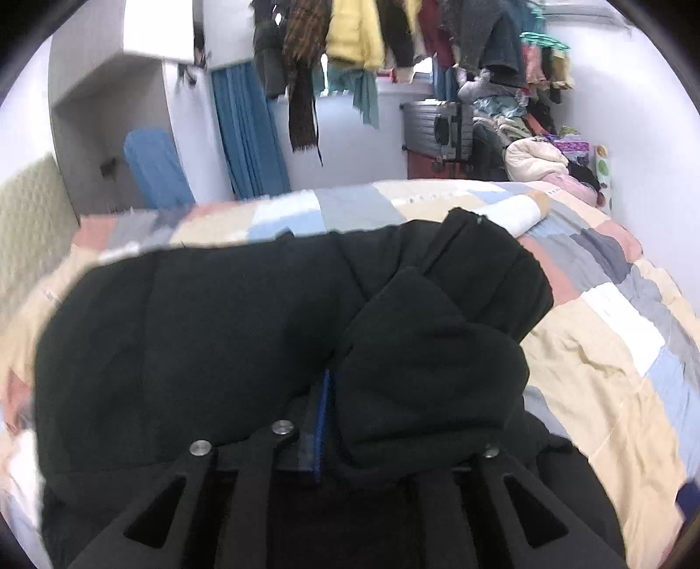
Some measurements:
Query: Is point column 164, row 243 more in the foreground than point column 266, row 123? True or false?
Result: True
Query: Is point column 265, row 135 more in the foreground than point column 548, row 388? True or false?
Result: False
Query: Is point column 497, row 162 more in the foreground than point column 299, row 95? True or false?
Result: False
